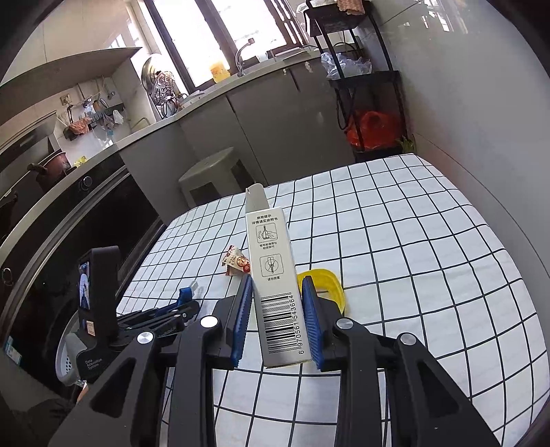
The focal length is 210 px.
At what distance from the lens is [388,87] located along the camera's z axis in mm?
531

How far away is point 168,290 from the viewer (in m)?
0.332

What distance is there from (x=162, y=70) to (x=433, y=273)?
74.61 inches

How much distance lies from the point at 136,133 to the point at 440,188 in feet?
3.572

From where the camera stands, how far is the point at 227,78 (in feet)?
4.223

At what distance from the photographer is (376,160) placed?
0.375 metres

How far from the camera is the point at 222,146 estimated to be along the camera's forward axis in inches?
43.34

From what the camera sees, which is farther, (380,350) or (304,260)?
(304,260)

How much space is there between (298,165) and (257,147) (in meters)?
0.244

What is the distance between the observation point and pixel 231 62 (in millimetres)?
1255

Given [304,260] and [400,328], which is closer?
[400,328]

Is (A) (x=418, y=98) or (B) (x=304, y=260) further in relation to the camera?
(A) (x=418, y=98)

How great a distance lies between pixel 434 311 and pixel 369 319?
66mm

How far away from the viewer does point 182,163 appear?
1.035 meters

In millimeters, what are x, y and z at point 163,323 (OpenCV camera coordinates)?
(-106, 84, 165)

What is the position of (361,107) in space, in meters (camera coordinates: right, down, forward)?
(0.402, -0.598, 0.811)

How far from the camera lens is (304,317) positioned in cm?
10.0
